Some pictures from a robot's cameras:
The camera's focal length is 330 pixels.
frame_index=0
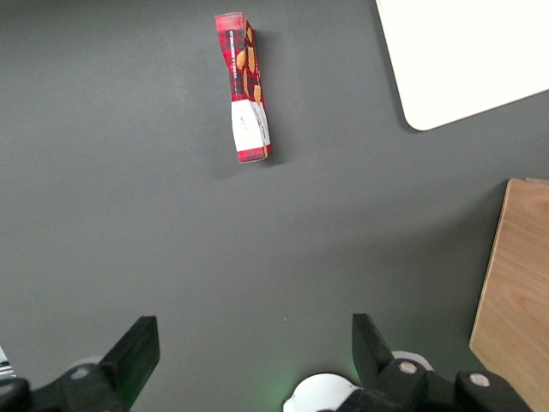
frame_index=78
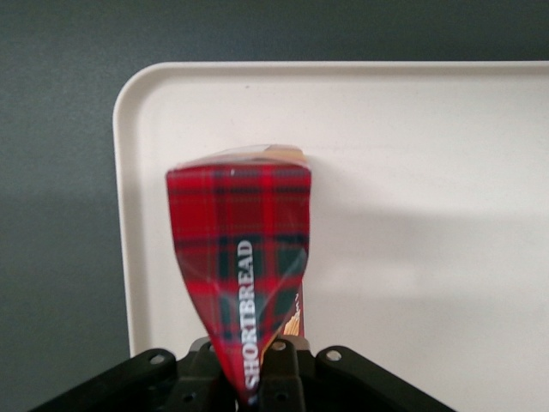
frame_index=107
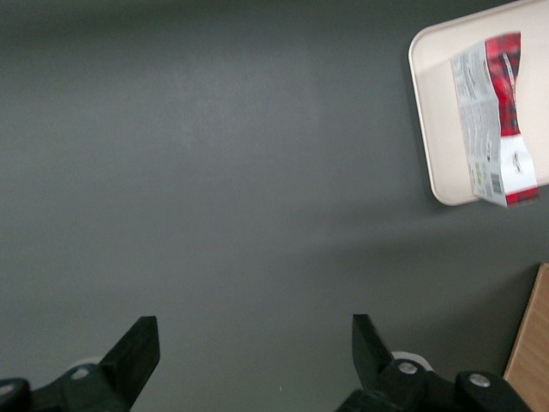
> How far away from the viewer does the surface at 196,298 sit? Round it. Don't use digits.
twenty-four inches
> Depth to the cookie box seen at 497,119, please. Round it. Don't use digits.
sixteen inches
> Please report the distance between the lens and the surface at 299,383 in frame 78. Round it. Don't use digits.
four inches
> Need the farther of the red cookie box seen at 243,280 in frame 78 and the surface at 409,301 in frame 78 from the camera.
the surface at 409,301 in frame 78
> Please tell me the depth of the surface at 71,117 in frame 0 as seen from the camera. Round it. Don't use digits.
twenty-four inches
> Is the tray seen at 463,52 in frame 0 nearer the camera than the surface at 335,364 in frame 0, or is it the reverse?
the tray seen at 463,52 in frame 0
